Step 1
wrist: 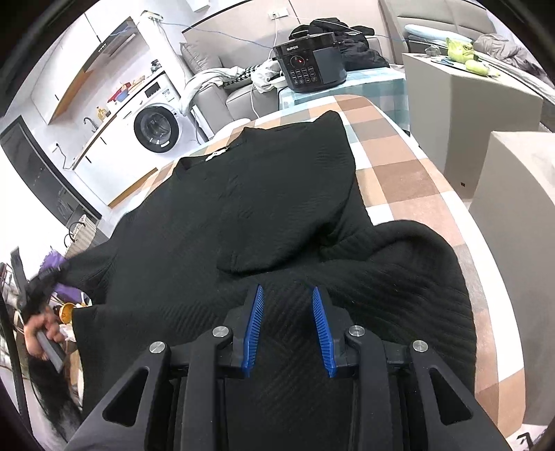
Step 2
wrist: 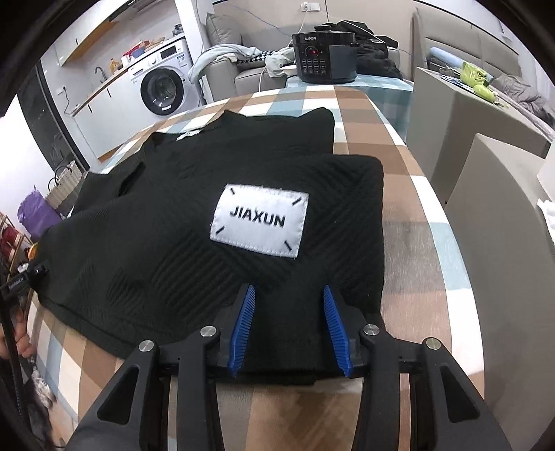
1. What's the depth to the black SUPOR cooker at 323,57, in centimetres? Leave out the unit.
63.2
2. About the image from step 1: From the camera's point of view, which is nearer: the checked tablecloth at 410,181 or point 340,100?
checked tablecloth at 410,181
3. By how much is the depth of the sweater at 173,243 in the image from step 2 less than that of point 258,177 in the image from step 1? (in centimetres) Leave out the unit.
15.8
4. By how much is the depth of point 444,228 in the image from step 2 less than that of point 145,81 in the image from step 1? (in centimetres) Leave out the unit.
115.0
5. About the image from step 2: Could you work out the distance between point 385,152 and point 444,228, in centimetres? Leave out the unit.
13.1
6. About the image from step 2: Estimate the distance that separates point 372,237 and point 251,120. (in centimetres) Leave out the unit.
32.0
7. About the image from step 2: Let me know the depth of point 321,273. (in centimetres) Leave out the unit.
13.7
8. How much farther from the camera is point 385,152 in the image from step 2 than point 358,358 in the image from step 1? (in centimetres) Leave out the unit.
17.5
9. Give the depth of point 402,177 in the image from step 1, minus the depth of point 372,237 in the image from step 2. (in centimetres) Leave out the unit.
9.6
